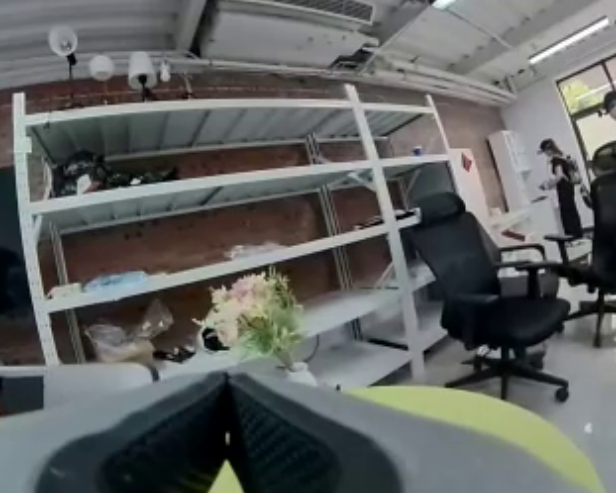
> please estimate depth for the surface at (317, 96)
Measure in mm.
2857 mm
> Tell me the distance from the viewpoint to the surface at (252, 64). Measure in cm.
231.8 cm
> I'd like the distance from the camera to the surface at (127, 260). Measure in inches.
69.0 in
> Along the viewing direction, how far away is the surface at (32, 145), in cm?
113.6 cm
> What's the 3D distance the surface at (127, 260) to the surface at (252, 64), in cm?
193.6 cm
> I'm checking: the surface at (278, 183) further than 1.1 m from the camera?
yes
